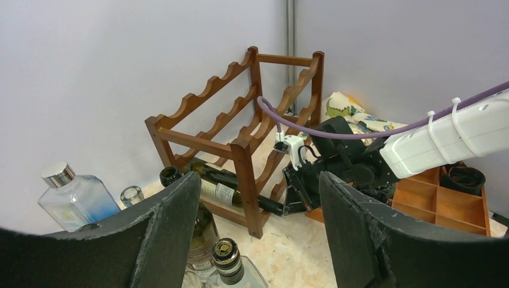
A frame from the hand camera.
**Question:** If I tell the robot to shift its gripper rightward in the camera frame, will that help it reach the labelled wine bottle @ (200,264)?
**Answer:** No.

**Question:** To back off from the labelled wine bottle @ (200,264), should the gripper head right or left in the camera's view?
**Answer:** Right.

